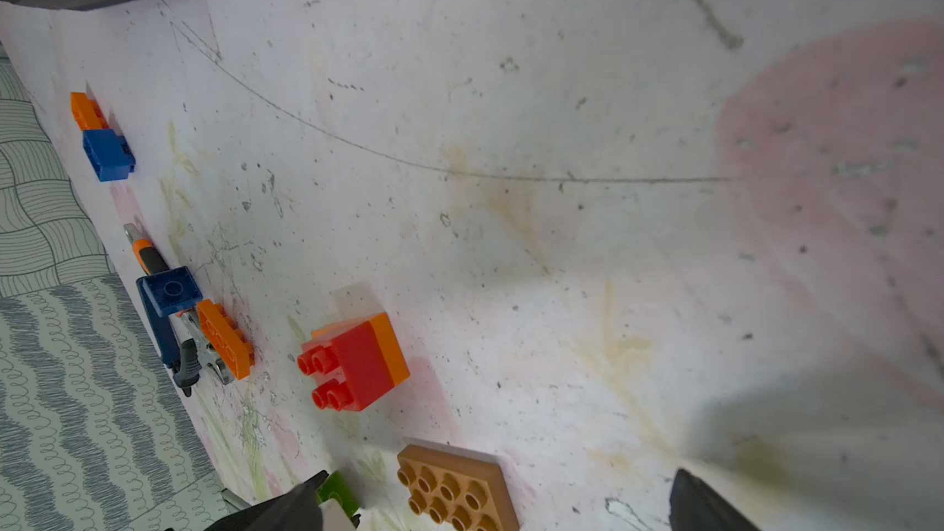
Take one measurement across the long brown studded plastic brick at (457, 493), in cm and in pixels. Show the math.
Physical size ≈ 3.0 cm
Edge pixels: (451, 524), (466, 457)
Size in the image = √((466 − 451)² + (524 − 457)²) = 69 px
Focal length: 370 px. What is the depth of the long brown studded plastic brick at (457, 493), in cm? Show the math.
Distance = focal length × physical size ÷ size in the image = 370 × 3.0 ÷ 69 = 16.1 cm
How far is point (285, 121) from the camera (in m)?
0.17
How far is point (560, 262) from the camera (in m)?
0.11
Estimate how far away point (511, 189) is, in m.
0.11
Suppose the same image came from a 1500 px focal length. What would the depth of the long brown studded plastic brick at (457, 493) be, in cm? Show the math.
Distance = focal length × physical size ÷ size in the image = 1500 × 3.0 ÷ 69 = 65.2 cm
